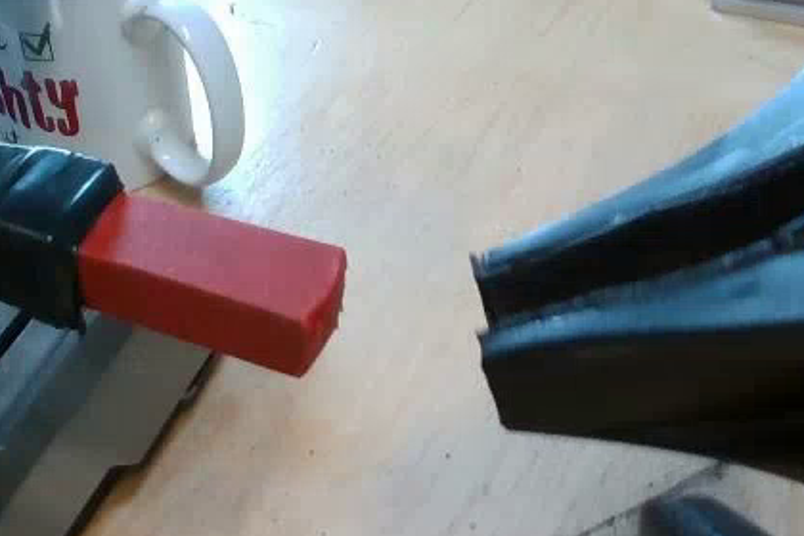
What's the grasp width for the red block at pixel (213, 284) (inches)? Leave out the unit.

0.9

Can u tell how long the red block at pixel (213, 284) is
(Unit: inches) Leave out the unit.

1.9

